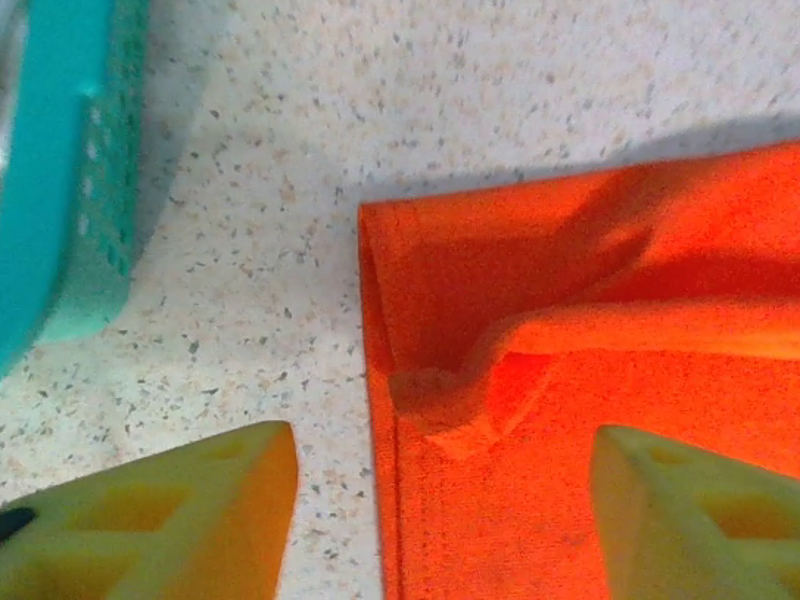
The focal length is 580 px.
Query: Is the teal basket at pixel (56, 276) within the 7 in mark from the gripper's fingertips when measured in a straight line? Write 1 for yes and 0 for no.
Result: 1
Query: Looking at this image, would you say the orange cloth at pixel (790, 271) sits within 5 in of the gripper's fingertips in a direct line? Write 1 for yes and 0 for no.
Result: 0
